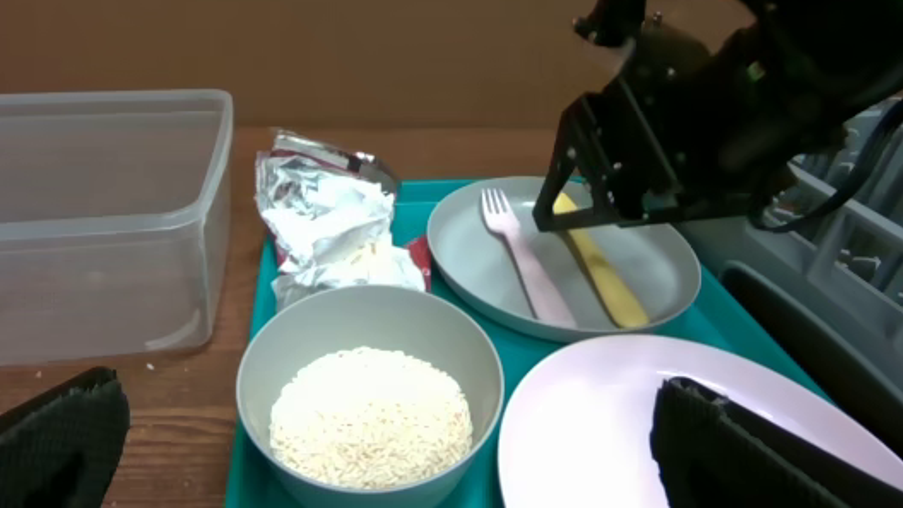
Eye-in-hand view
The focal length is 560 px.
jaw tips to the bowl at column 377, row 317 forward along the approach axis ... 7 inches.
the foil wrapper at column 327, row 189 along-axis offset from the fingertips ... 11 inches.
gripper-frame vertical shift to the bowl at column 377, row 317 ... Down: 5 inches.
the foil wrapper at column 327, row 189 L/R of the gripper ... Left.
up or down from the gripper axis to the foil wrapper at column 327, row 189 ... Down.
